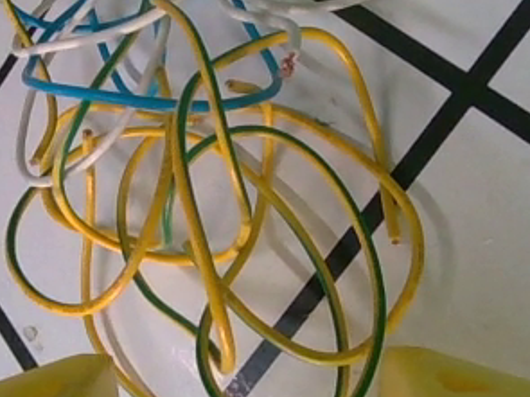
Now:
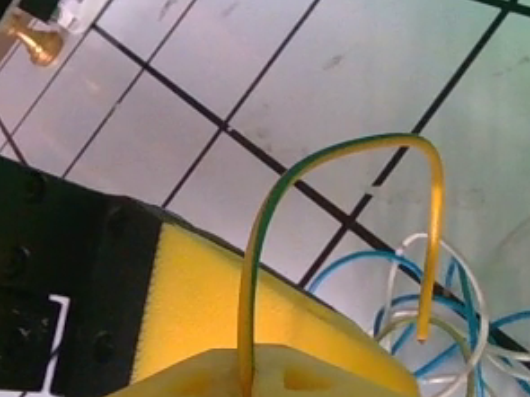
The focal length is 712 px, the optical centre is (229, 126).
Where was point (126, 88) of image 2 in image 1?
out of view
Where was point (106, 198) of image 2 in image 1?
out of view
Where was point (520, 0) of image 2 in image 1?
out of view
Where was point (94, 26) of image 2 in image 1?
out of view
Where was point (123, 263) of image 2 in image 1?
out of view
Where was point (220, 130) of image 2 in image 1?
out of view
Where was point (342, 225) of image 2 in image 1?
out of view
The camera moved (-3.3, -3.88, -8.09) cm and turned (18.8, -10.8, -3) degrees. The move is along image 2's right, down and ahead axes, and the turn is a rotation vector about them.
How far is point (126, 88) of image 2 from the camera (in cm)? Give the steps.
Same point in image 1: out of view, so can't triangulate
Estimated depth ≈ 42.5 cm
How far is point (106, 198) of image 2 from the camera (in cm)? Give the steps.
Same point in image 1: out of view, so can't triangulate
Estimated depth ≈ 15.6 cm
